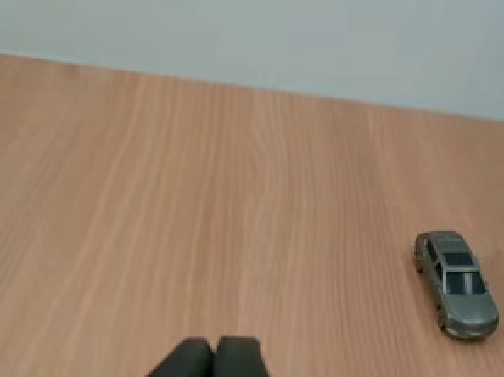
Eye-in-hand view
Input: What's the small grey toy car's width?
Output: 26 mm
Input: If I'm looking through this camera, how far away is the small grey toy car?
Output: 305 mm
